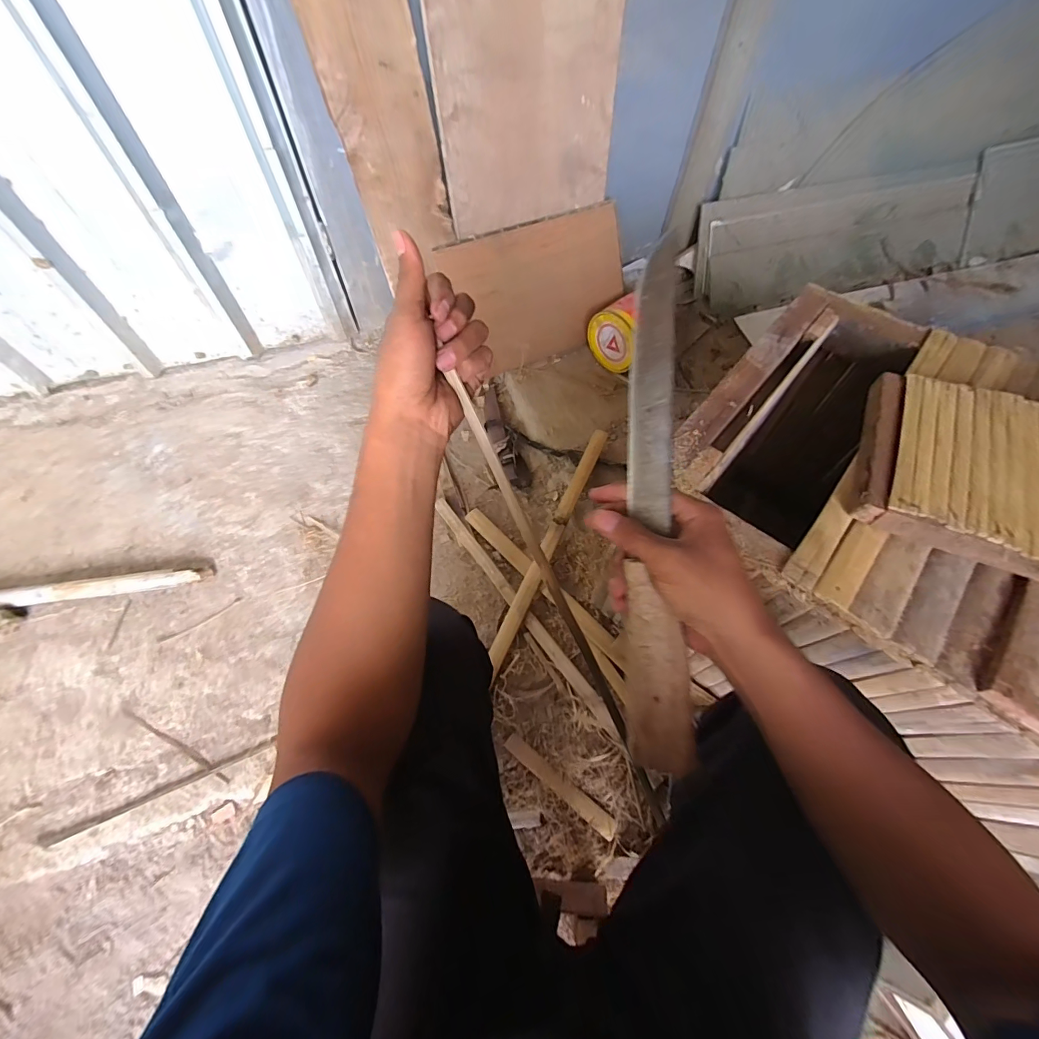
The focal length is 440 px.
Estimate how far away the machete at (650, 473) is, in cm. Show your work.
Edge pixels: (646, 267), (660, 774)
Physical span ~ 37.4 cm
Apparent span = sqrt((660 - 646)**2 + (774 - 267)**2) = 507 px
Distance from the camera = focal length * physical span / apparent span = 440 * 37.4 / 507 = 32.5 cm
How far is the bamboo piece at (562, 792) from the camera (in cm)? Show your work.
Edge pixels: (507, 738), (617, 835)
Physical span ~ 24.5 cm
Apparent span = sqrt((617 - 507)**2 + (835 - 738)**2) = 147 px
Distance from the camera = focal length * physical span / apparent span = 440 * 24.5 / 147 = 73.3 cm
